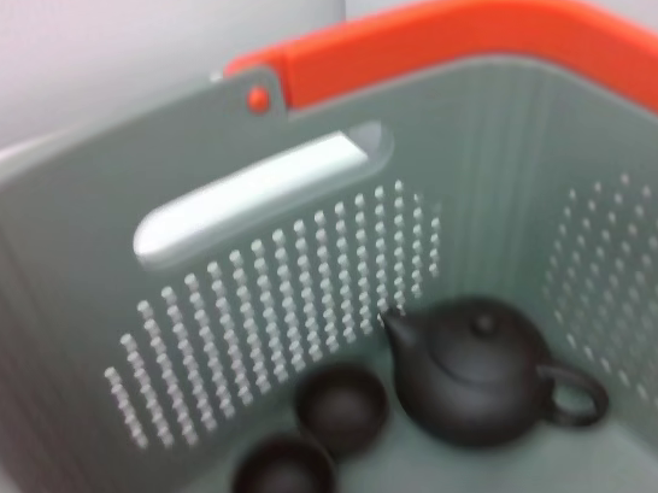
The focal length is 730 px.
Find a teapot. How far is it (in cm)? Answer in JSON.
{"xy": [477, 375], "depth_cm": 35.0}
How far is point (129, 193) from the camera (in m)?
0.25
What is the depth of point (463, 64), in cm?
30.7
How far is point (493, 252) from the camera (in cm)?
38.1
